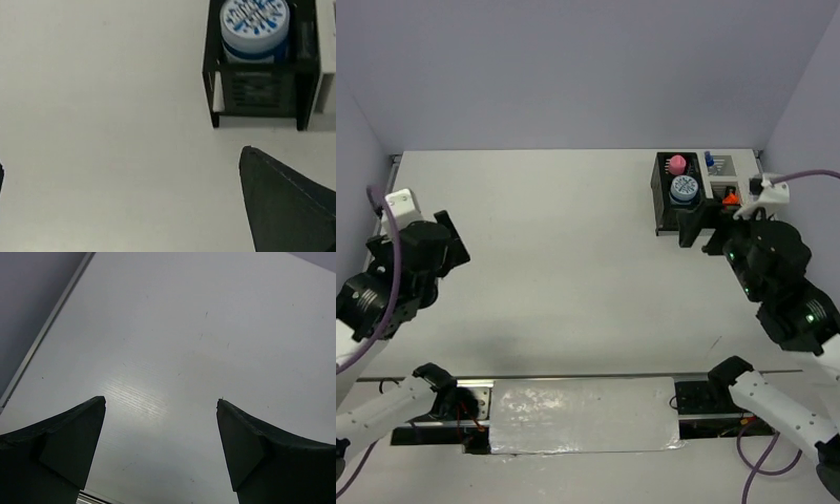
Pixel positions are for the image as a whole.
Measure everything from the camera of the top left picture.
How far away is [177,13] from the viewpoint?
62.5 cm

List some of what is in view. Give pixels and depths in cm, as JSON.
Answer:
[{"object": "black box", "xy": [260, 98], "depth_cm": 46.9}, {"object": "blue tape roll", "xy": [254, 21], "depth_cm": 38.9}]

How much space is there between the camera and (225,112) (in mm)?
515

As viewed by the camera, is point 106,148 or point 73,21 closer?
point 106,148

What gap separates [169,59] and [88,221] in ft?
0.811

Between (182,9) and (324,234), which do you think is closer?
(324,234)

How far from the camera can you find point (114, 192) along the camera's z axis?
0.517 meters

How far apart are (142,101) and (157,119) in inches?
1.42

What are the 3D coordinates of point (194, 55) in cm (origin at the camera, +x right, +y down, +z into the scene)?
(3.7, -9.9, 58.5)

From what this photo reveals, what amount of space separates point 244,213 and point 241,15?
21.9 cm

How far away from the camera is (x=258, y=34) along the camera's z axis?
1.257 ft

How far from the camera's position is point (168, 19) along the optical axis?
62.4 centimetres

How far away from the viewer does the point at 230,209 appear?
0.483 metres

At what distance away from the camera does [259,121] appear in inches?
20.62

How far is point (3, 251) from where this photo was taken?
50.7cm

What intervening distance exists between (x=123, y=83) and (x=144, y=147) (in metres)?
0.107

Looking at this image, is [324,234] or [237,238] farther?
[237,238]

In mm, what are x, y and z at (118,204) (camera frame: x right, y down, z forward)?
(-61, 94, 508)
